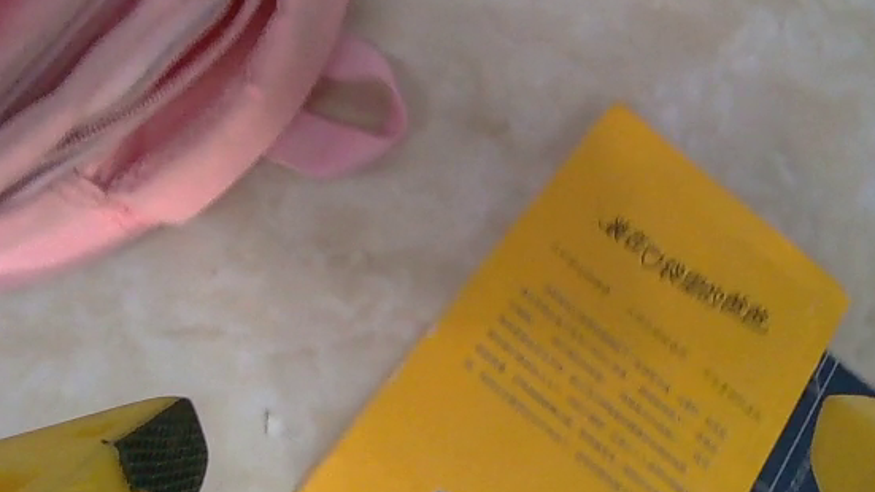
Which half of the picture would contain the yellow book, left or right, after a flip that keeps the top and bottom edges where they are? Left
Hand placement for shoving the yellow book away from the gripper: right or left side of it, from the camera's view? Left
